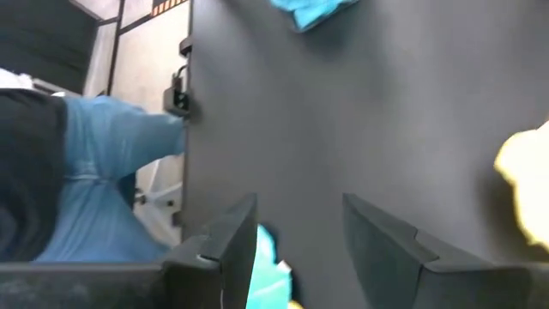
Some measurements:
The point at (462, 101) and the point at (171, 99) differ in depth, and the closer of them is the point at (462, 101).
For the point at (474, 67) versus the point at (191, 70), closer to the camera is the point at (474, 67).
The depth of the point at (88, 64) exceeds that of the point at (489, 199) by two hundred eight centimetres.
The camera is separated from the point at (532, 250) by twenty-eight centimetres.
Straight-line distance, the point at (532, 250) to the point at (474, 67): twenty-two centimetres.
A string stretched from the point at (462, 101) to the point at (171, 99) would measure forty-seven centimetres.
